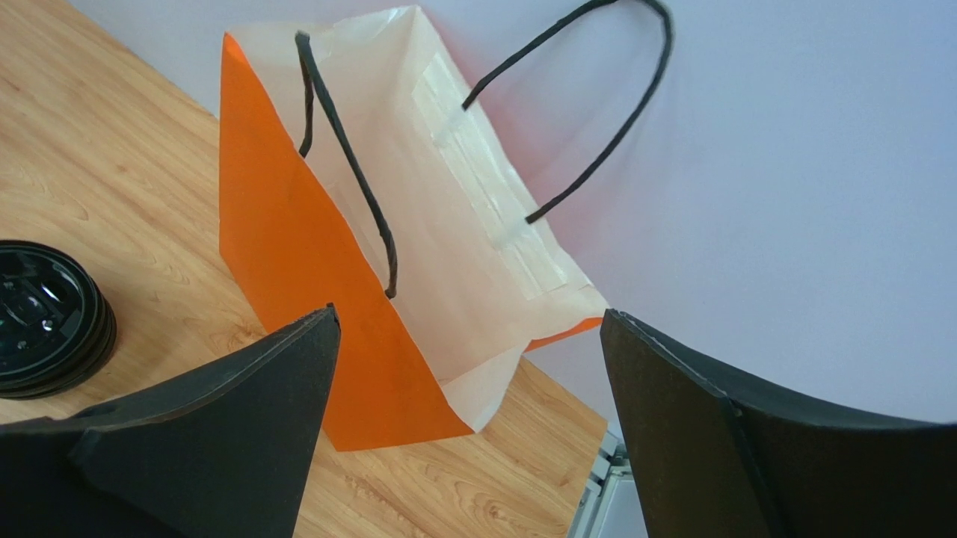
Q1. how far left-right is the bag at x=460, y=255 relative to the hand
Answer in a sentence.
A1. The side offset from the fingertips to the bag works out to 0.3 inches left.

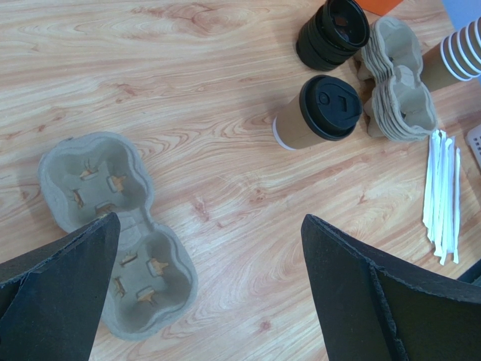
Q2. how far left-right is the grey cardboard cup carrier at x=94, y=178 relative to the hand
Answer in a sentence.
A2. The side offset from the fingertips to the grey cardboard cup carrier at x=94, y=178 works out to 5.4 inches left.

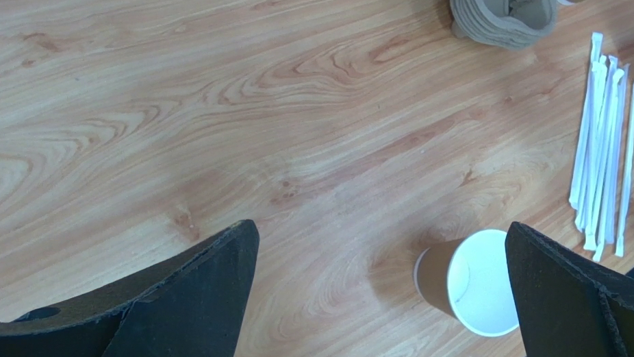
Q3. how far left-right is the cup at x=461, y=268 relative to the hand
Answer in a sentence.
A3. The side offset from the fingertips to the cup at x=461, y=268 works out to 2.6 inches right.

